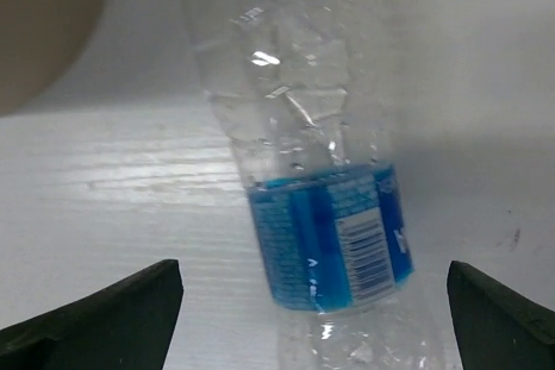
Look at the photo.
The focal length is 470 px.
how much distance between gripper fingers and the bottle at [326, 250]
0.010m
